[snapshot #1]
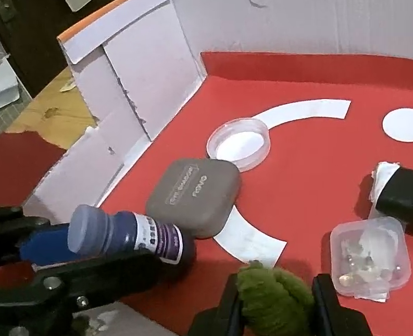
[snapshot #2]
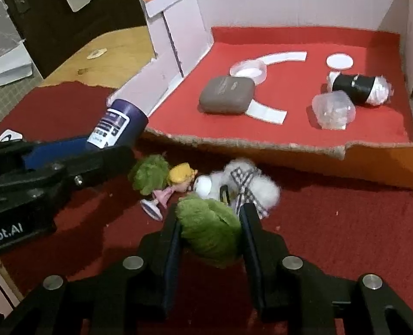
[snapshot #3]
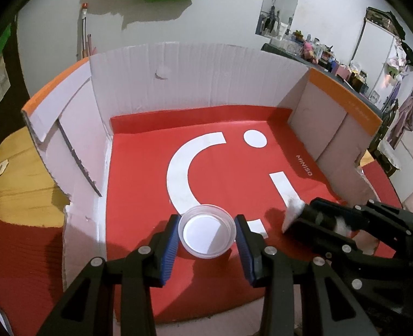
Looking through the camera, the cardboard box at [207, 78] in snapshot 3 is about 17.2 centimeters away.
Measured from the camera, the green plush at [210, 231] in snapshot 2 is 10.1 centimeters away.
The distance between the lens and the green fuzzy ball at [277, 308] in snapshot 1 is 9.2 centimeters.
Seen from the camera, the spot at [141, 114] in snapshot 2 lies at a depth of 16.0 centimeters.
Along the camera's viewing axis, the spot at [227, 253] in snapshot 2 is 10.4 centimeters out.
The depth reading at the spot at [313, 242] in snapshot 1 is 14.8 centimeters.
